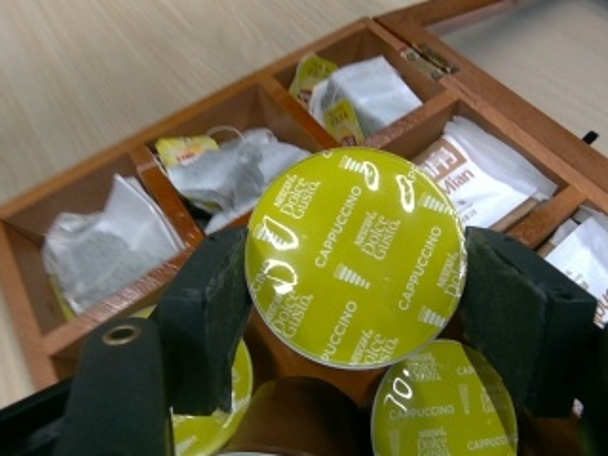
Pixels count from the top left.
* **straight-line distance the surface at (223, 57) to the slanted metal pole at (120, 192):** not in the image
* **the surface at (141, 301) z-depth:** 14.3 centimeters
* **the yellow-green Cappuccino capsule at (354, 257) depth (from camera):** 8.9 centimeters
